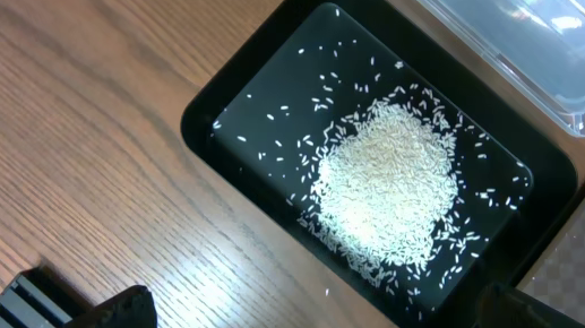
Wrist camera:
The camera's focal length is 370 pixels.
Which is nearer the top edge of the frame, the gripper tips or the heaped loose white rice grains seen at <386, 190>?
The heaped loose white rice grains seen at <386, 190> is closer to the top edge than the gripper tips.

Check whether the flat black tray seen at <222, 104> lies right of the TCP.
No.

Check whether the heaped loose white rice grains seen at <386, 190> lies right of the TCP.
Yes.

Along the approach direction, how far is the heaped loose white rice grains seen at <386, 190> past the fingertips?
204 millimeters or so.

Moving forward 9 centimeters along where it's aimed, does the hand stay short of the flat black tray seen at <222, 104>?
Yes.

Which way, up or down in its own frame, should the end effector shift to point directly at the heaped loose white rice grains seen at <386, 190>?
Move the gripper down.

